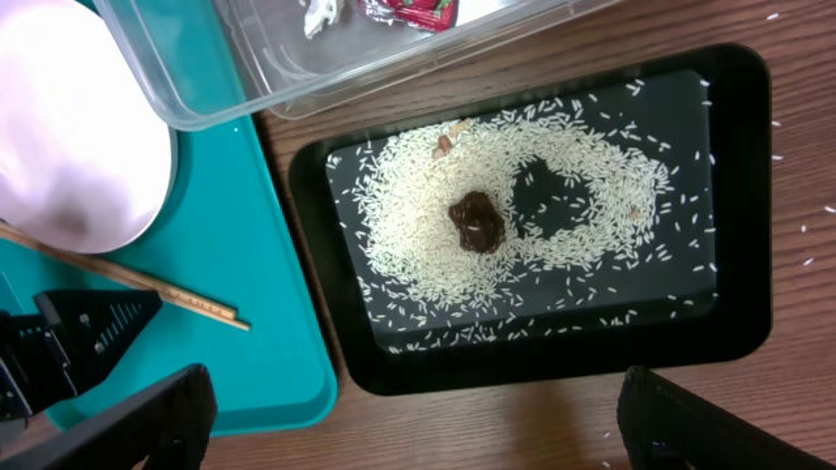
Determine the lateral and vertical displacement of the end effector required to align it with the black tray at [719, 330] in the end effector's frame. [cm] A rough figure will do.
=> 21cm to the right, 11cm down
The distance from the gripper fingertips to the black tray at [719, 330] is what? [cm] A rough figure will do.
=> 28cm
